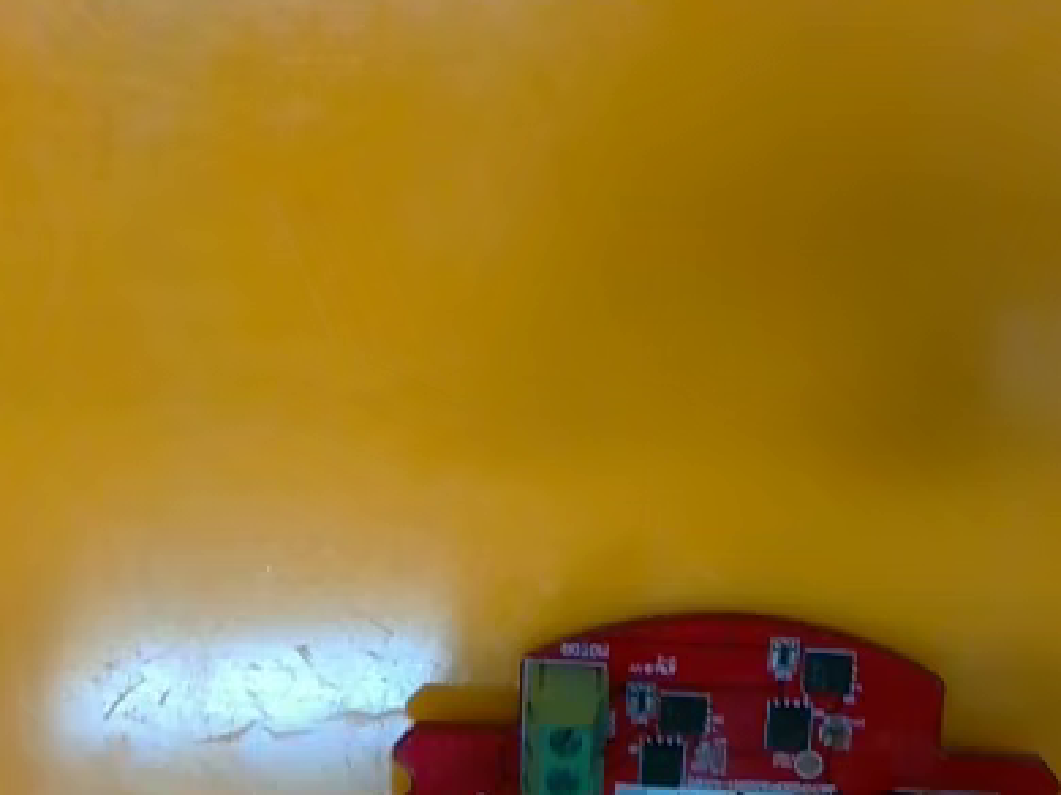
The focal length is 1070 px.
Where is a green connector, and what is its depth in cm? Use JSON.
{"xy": [567, 720], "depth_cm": 13.5}
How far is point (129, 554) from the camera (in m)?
0.136
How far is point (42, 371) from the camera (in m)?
0.129
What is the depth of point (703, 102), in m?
0.116
